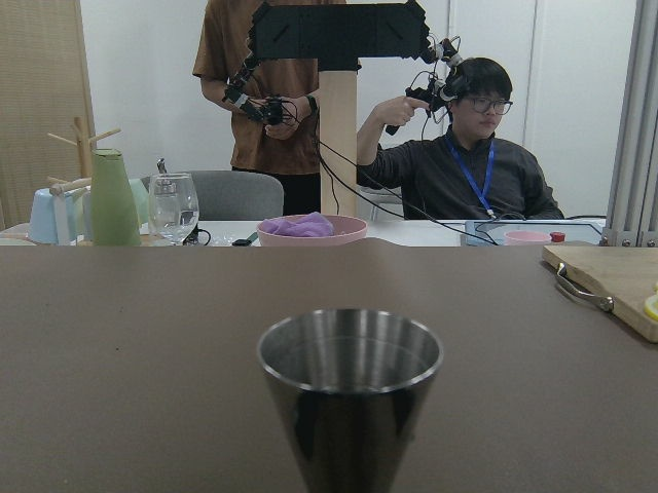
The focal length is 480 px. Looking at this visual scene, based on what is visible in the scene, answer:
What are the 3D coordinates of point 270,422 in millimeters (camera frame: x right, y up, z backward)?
(-35, -103, -283)

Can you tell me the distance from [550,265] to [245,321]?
37.8 centimetres

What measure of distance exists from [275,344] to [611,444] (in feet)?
0.74

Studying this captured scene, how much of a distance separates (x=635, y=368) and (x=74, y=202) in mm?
838

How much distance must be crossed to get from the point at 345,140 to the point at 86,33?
72.74 inches

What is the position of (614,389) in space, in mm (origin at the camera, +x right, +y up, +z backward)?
(187, -93, -313)

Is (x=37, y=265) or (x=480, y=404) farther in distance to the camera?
(x=37, y=265)

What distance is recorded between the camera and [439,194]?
60.30 inches

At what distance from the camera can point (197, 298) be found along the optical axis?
1.580 feet

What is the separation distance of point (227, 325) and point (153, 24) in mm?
2371

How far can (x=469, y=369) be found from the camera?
34.2 cm

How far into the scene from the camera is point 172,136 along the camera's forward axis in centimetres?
246.3

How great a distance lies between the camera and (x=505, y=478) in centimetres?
23.8

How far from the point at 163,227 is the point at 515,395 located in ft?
1.95

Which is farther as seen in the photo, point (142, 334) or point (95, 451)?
point (142, 334)

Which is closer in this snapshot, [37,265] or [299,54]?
[37,265]

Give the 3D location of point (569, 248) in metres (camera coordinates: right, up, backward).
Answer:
(0.294, 0.002, -0.588)

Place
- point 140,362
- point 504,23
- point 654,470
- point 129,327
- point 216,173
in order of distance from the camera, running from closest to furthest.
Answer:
1. point 654,470
2. point 140,362
3. point 129,327
4. point 216,173
5. point 504,23

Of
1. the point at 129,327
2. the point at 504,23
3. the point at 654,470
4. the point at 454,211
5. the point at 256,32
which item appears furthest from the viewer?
the point at 504,23

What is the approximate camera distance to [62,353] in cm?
37.0

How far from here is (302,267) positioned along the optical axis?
1.891 feet

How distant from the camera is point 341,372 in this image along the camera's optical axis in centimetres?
14.5

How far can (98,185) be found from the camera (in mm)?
719
